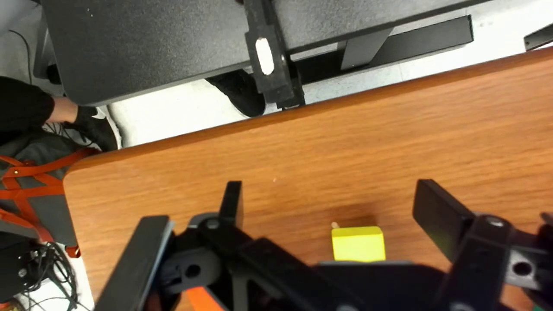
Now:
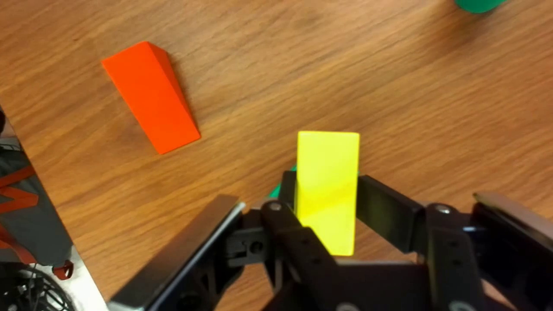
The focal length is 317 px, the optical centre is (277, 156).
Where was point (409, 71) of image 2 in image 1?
out of view
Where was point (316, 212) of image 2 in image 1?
out of view
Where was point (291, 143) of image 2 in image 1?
out of view
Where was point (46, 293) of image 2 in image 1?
[53, 263]
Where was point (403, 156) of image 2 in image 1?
out of view
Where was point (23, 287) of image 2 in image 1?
[35, 252]
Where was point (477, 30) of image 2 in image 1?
out of view
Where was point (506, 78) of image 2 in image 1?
out of view
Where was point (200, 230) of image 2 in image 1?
on the gripper
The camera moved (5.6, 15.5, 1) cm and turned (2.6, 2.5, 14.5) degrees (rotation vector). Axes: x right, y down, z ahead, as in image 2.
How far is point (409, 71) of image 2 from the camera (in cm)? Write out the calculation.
Same point in image 1: out of view, so can't triangulate
Estimated depth ~ 18.7 cm
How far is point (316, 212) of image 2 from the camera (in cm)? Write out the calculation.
Same point in image 1: out of view, so can't triangulate
Estimated depth ~ 15.9 cm
